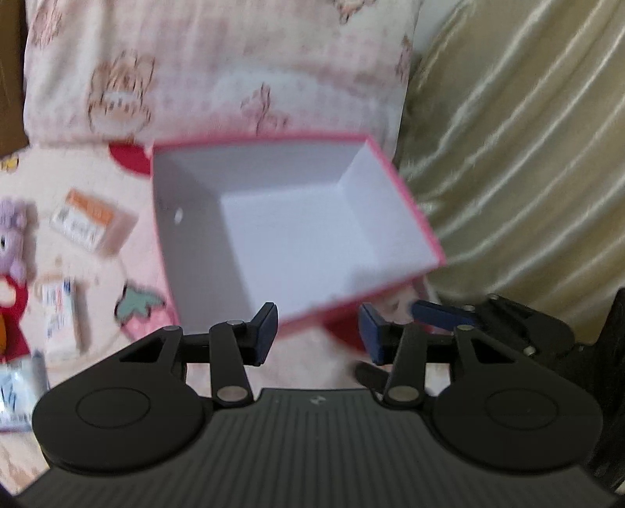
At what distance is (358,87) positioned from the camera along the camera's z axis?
400mm

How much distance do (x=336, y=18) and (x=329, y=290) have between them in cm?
38.0

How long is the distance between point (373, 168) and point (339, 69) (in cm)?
15.8

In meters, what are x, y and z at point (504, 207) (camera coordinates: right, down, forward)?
(0.401, -0.071, 0.524)

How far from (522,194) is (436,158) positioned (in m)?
0.282

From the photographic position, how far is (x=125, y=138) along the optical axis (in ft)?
1.125

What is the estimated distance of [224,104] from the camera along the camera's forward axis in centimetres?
35.7

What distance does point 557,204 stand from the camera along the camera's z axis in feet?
1.392

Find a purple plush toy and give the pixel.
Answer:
(14, 238)

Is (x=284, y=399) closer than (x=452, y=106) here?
Yes

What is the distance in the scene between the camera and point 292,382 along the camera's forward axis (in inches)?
11.35

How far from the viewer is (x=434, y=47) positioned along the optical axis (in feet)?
1.929

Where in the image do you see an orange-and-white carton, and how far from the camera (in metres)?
(91, 220), 0.263 metres

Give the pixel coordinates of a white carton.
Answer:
(64, 312)

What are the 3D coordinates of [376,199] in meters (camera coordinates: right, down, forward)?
(0.082, -0.056, 0.385)

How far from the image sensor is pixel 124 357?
0.066m

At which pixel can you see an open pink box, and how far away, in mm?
(297,229), 396 mm

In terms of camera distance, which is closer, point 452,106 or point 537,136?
point 537,136

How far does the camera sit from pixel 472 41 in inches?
20.07

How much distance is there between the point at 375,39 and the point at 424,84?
0.375 meters

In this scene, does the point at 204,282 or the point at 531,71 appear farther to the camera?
the point at 531,71
